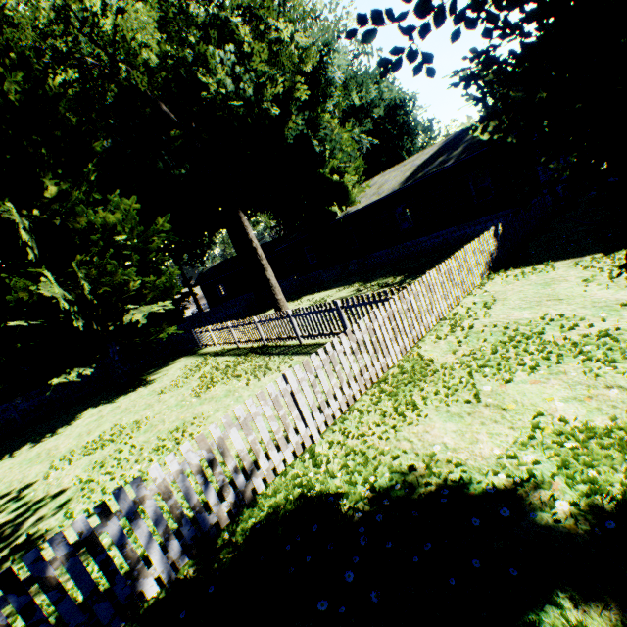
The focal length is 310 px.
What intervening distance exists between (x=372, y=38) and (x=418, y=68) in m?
0.42

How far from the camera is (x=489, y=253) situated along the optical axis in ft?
34.8

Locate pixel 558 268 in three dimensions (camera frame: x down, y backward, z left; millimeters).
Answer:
(-1204, -8469, -6629)

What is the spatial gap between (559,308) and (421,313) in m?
2.67

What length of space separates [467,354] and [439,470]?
2.91 metres

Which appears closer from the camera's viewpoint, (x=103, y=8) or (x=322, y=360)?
(x=322, y=360)

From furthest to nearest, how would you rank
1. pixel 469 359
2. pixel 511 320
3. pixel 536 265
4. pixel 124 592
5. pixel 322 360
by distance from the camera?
1. pixel 536 265
2. pixel 511 320
3. pixel 469 359
4. pixel 322 360
5. pixel 124 592

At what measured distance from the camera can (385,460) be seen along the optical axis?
405 centimetres

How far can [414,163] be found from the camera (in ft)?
72.2

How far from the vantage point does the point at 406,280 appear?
1496cm

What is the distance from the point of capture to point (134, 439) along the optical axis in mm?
8617

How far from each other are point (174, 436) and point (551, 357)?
801 centimetres

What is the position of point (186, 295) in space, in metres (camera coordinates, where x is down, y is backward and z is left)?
(-1.10, -19.05, 7.71)

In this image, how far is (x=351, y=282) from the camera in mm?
21469

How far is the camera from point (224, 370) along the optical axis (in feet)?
38.4

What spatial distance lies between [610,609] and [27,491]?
11.3 meters

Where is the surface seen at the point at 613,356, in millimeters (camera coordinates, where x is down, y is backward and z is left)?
(595, -4379, -4194)

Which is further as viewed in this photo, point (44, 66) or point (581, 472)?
point (44, 66)

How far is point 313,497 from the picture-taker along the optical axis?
12.9 ft

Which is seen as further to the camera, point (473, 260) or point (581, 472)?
point (473, 260)

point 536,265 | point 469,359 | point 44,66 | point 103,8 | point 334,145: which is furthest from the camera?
point 334,145

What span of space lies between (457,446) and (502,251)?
985 centimetres

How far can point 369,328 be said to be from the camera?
247 inches
